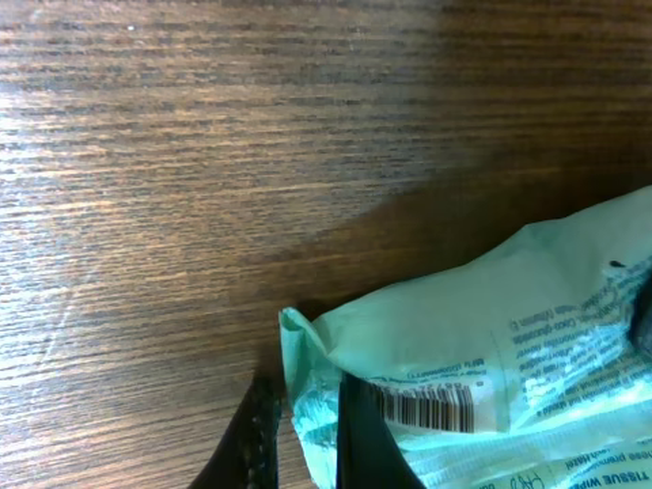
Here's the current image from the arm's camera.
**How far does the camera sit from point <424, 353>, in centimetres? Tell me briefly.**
In camera coordinates, point <424, 353> has a depth of 8 centimetres.

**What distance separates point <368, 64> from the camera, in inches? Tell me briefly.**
Looking through the camera, point <368, 64> is about 3 inches away.

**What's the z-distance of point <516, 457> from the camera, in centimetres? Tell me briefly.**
Point <516, 457> lies at roughly 9 centimetres from the camera.

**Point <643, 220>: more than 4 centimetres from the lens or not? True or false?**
true

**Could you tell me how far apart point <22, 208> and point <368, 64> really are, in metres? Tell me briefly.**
As the crow flies, point <22, 208> to point <368, 64> is 0.06 metres.

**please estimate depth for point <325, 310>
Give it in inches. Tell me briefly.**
The distance between the lens and point <325, 310> is 4 inches.

